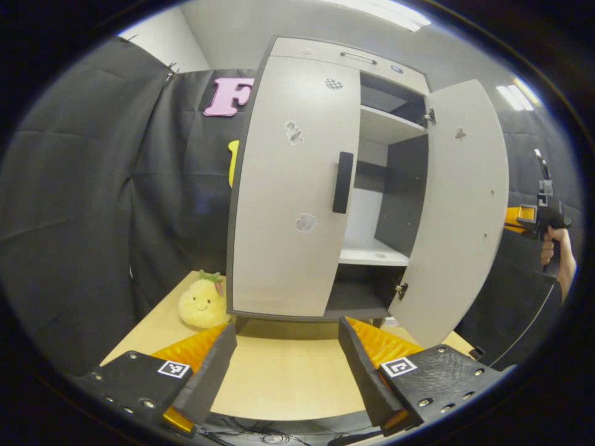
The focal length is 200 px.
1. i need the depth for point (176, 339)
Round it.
The depth is 44 centimetres.
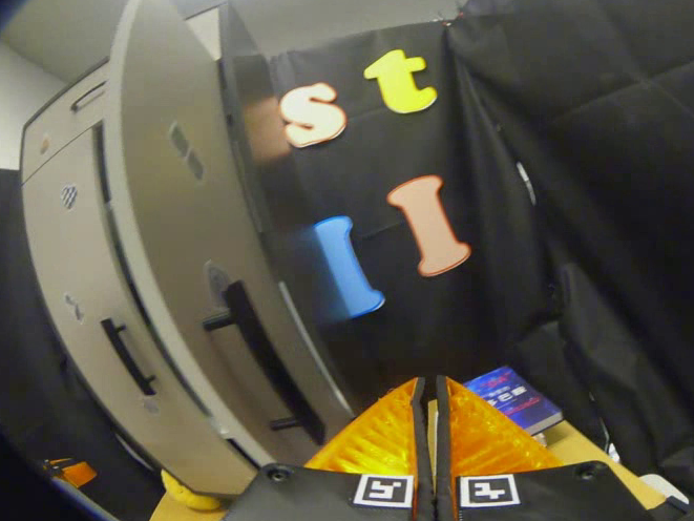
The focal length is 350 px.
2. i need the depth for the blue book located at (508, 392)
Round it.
The depth is 60 centimetres.
